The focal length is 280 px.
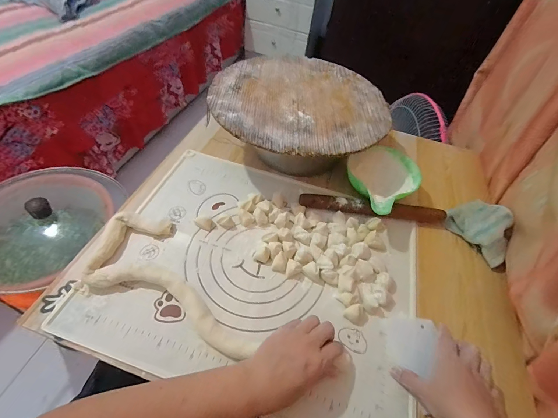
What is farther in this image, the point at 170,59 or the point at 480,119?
the point at 170,59

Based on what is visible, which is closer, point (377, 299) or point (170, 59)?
point (377, 299)

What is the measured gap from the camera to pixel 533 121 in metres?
0.51

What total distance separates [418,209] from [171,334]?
48.8 centimetres

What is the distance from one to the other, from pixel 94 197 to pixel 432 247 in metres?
0.76

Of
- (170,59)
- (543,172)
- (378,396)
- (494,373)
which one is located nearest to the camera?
(378,396)

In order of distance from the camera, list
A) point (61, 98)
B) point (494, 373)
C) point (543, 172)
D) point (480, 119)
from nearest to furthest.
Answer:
point (494, 373), point (543, 172), point (480, 119), point (61, 98)

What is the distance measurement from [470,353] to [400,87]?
0.89m

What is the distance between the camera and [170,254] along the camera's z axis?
462mm

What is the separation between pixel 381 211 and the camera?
483 millimetres

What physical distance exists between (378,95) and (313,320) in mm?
488

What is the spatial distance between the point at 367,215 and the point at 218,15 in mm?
1587

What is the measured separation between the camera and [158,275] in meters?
0.41

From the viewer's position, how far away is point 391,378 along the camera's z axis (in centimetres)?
37.4

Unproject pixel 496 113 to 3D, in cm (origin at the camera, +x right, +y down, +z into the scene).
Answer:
(51.0, -22.5, 65.4)

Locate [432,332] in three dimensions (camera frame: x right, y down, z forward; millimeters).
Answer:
(230, 185, 418)

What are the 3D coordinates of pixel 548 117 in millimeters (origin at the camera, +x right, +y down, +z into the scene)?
(464, -157, 480)

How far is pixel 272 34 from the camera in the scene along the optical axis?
6.031ft

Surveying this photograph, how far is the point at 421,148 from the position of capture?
0.72m

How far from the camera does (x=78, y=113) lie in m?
0.93

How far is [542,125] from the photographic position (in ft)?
1.61

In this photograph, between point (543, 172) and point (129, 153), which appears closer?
point (543, 172)

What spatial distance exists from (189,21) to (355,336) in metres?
1.51
